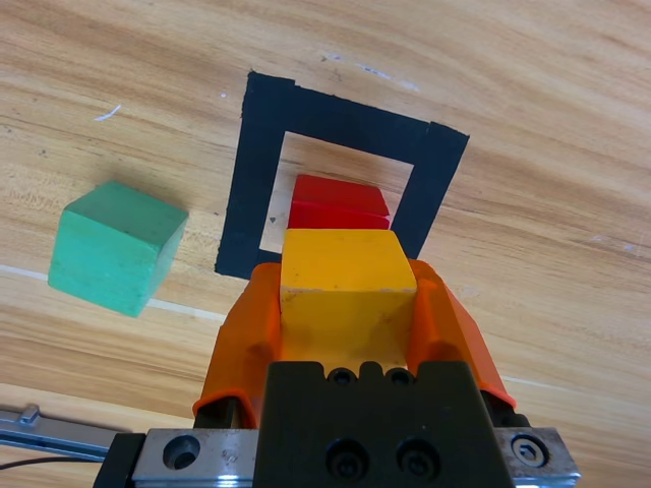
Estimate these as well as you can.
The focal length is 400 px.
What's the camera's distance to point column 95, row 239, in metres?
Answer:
0.162 metres
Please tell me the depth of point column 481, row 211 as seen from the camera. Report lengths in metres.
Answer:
0.199 metres
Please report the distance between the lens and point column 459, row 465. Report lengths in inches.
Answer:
2.5 inches
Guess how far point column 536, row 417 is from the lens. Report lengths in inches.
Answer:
10.5 inches
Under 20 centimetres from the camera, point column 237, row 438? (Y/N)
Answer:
Y
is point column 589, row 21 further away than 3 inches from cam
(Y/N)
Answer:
Y
